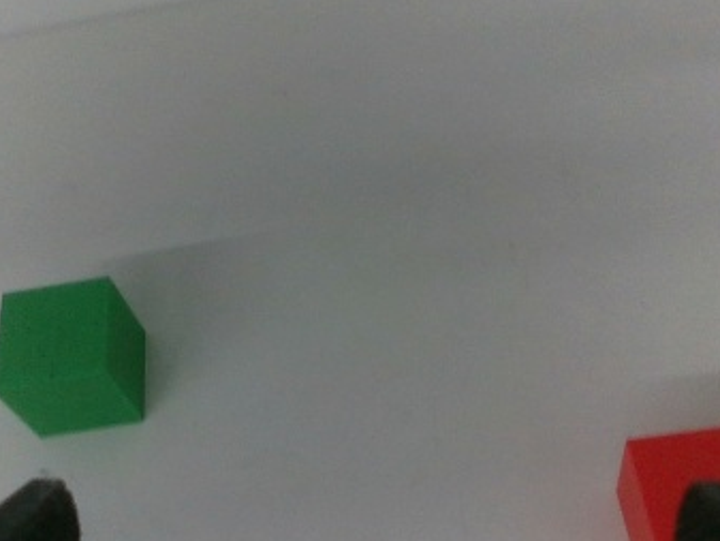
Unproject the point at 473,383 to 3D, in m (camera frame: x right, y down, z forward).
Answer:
(0.050, 0.050, 0.426)

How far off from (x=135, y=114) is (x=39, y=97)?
6.3 centimetres

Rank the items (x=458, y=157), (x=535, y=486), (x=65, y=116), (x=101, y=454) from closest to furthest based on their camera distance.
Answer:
(x=535, y=486) < (x=101, y=454) < (x=458, y=157) < (x=65, y=116)

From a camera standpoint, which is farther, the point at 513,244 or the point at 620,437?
the point at 513,244

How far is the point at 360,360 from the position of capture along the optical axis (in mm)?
439

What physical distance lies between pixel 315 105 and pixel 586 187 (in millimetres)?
153

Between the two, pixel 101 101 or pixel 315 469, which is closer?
pixel 315 469

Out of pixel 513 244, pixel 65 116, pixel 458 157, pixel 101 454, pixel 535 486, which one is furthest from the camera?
pixel 65 116

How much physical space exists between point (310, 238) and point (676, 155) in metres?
0.185

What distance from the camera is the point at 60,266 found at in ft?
1.597

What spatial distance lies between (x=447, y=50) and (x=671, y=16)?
12.2 centimetres

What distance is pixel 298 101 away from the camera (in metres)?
0.536

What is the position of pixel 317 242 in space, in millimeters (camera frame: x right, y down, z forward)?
(-21, -14, 479)

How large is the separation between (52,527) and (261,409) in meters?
0.329

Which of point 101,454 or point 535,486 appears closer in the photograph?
point 535,486

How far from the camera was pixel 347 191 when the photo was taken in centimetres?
49.6

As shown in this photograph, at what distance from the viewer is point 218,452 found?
42.1 cm

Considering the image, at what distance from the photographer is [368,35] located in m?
0.559

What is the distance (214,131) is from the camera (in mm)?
530

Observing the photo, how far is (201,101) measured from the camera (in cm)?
54.2

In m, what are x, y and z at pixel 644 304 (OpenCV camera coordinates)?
(0.127, 0.015, 0.440)

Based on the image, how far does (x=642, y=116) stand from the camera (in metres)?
0.503

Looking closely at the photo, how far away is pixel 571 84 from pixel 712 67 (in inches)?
2.83
